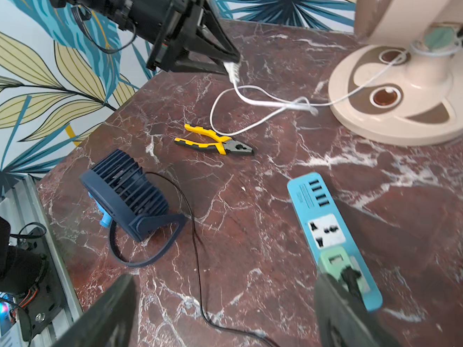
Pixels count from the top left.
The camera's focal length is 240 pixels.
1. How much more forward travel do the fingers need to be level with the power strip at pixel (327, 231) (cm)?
15.7
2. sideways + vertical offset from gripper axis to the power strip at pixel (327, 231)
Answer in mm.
125 to the right and 125 down
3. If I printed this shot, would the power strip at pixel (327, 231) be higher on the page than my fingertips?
yes
